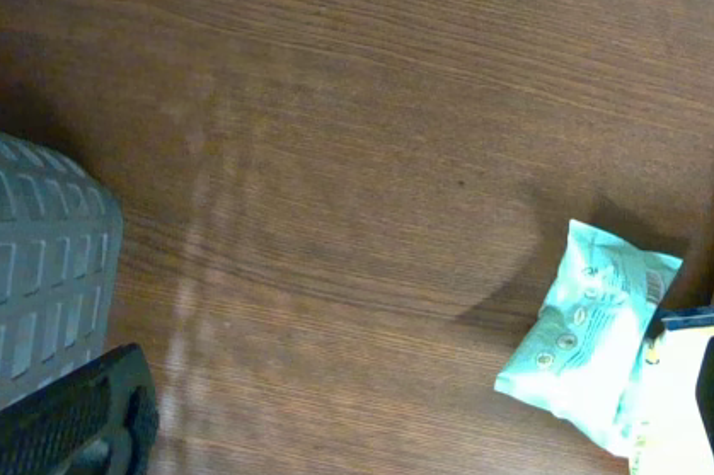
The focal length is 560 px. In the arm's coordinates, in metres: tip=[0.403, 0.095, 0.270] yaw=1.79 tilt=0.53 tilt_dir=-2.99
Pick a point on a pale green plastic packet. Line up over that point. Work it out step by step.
Pale green plastic packet: at (566, 373)
Where the gripper would land: (410, 256)
Error right in the image ≈ 0.095 m
Error up in the image ≈ -0.066 m
Image right, in the arm's axes = (cos(yaw), sin(yaw)) = (cos(1.79), sin(1.79)) = (-0.217, 0.976)
Image up, in the arm's axes = (-sin(yaw), cos(yaw)) = (-0.976, -0.217)
Move = error right × image right + error up × image up = 0.095 × (-0.217, 0.976) + (-0.066) × (-0.976, -0.217) = (0.044, 0.107) m
Goal = tip + move = (0.403, 0.095) + (0.044, 0.107) = (0.447, 0.202) m
Distance to move = √(0.044² + 0.107²) = 0.116 m
Already lined up (within 0.02 m)? 0.116 ≥ 0.02, so no
